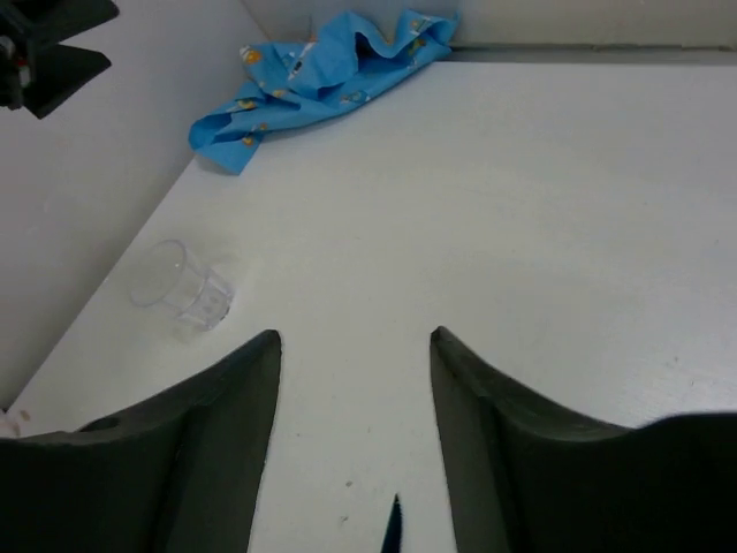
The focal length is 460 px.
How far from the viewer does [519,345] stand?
372 millimetres

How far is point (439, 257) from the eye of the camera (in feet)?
1.469

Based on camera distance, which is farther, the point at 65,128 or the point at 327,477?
the point at 65,128

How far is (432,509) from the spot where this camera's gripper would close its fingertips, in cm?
25.4

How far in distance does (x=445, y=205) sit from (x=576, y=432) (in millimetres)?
424

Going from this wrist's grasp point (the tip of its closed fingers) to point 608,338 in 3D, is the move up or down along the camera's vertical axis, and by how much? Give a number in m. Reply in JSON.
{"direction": "down", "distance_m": 0.025}

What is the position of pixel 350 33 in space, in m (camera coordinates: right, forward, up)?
(-0.028, 0.632, 0.344)

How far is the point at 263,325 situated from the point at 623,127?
0.419 metres

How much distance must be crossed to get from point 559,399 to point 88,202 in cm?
68.6

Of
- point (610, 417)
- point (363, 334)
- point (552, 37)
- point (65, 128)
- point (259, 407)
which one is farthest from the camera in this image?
point (65, 128)

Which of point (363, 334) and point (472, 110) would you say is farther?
point (472, 110)

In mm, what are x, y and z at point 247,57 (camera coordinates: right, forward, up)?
(-201, 733, 361)

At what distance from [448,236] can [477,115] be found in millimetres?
166

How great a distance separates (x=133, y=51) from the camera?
0.659 meters

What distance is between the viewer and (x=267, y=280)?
538 millimetres

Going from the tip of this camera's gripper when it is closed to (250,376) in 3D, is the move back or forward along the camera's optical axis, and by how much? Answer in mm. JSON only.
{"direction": "back", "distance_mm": 36}

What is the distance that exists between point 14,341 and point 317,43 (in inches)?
24.32

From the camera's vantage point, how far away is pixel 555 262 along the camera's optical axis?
0.394m

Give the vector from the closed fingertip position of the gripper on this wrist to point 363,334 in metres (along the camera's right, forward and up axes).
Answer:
(-0.002, 0.295, -0.034)

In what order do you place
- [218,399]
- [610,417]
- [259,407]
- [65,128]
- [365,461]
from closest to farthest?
[218,399] → [259,407] → [610,417] → [365,461] → [65,128]

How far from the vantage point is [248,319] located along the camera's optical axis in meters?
0.522

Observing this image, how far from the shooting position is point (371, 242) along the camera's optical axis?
1.626 ft

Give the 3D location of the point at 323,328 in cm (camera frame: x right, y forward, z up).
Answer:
(-4.9, 46.9, -5.0)

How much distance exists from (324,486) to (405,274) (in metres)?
0.208

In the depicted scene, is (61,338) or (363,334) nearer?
(363,334)

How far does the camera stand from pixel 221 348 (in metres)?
0.518

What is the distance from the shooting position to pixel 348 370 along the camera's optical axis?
43.2 centimetres
